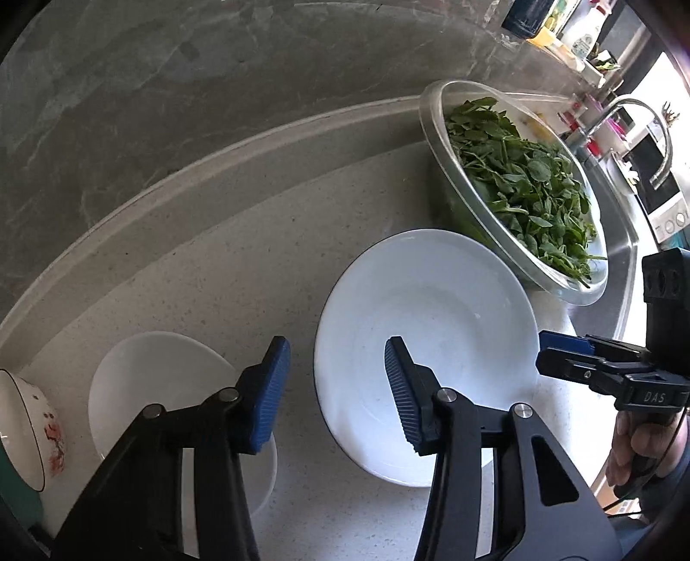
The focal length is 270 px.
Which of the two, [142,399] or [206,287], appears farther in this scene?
[206,287]

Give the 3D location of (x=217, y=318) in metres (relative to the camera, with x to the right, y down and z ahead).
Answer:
(-0.097, 0.029, 0.191)

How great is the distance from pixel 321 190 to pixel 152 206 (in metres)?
0.153

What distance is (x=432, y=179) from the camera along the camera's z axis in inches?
11.01

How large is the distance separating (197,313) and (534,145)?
412mm

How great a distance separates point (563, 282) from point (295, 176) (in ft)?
0.834

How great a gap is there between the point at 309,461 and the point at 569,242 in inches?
13.88

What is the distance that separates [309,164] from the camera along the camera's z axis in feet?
0.749

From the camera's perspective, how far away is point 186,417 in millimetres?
66

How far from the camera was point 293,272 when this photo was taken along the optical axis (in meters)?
0.213

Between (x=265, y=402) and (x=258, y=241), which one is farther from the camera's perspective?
(x=258, y=241)

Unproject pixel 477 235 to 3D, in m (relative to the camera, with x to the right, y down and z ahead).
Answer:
(0.115, -0.039, 0.205)

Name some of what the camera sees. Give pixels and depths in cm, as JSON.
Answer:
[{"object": "smaller bowl", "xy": [159, 380], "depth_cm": 14.3}, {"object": "white bowl", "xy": [431, 328], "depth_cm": 17.4}]

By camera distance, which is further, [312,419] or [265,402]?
[312,419]

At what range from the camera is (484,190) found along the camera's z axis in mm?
226

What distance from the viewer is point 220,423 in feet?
0.210

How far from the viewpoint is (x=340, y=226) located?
9.24 inches

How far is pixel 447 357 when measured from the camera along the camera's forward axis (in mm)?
174
